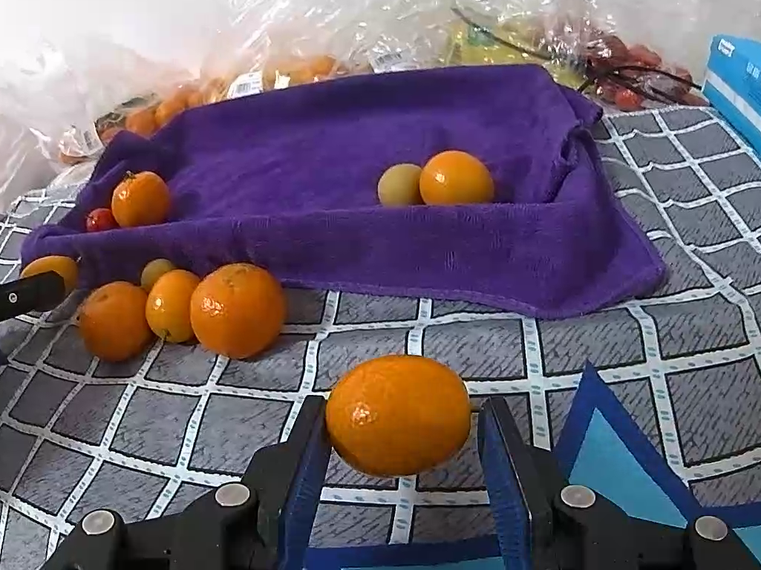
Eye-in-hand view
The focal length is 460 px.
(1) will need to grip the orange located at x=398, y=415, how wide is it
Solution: around 3.5 cm
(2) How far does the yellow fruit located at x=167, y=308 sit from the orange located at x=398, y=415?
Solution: around 13.7 cm
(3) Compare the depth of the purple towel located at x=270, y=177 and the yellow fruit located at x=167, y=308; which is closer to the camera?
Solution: the yellow fruit
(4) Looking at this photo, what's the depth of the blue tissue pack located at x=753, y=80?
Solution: around 21.0 cm
